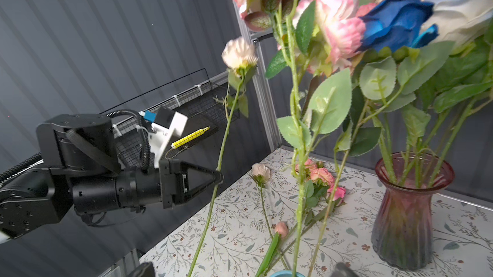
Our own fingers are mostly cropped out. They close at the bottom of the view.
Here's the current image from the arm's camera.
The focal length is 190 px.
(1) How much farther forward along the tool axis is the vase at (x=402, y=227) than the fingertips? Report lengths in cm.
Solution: ~20.2 cm.
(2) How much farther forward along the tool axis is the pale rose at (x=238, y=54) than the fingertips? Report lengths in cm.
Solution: ~34.2 cm.
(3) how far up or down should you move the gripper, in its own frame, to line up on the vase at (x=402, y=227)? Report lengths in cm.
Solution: 16.2 cm down.
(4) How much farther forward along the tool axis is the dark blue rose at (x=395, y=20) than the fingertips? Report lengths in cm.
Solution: ~13.8 cm.
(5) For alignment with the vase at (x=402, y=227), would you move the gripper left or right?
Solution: Right.
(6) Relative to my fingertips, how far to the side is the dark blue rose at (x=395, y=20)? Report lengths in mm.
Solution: 127 mm to the right.
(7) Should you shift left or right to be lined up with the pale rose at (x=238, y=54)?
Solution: Left.
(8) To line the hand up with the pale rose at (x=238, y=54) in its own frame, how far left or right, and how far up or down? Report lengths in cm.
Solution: 1.4 cm to the left, then 9.6 cm up.
